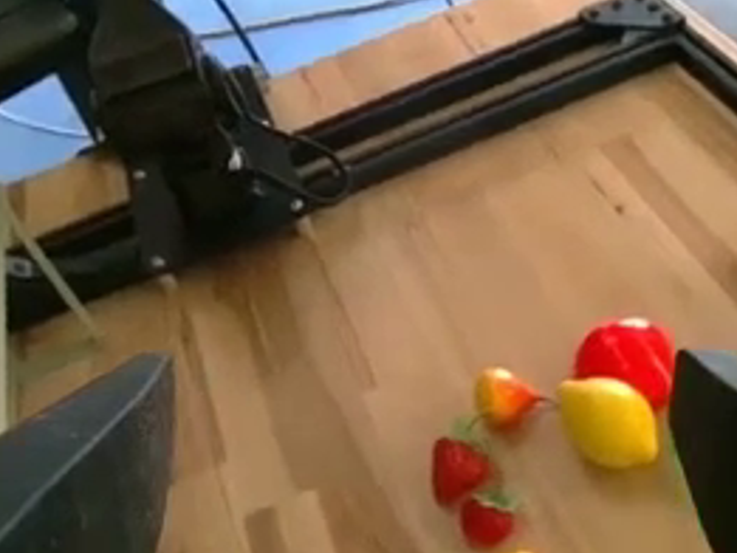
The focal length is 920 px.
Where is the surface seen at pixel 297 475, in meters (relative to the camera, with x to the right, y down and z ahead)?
(-0.041, 0.114, 0.533)

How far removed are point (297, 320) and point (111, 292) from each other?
6.17 inches

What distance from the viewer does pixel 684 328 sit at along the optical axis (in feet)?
1.756

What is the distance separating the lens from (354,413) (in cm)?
55.2

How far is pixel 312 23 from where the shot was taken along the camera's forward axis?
8.073ft

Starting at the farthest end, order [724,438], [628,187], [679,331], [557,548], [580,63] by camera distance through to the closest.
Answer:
[580,63] → [628,187] → [679,331] → [557,548] → [724,438]

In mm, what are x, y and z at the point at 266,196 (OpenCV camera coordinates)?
(-74, -59, 666)

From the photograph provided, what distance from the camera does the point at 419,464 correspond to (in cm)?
51.9

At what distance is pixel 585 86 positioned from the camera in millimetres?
688

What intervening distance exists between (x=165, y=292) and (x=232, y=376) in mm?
105

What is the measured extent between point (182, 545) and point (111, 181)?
351 mm

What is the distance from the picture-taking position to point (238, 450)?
1.823 feet

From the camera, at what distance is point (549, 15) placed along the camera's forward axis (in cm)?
76.3

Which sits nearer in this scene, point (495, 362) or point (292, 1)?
point (495, 362)

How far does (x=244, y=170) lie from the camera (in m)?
0.652

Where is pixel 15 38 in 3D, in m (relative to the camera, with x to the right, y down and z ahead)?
(-0.333, -0.226, 0.845)

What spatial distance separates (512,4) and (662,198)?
0.273m

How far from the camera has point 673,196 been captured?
1.985ft

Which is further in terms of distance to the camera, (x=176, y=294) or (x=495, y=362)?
(x=176, y=294)

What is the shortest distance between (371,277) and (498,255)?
0.087 metres

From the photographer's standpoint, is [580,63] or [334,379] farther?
[580,63]

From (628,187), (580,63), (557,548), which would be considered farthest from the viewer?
(580,63)

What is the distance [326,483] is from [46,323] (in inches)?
10.64
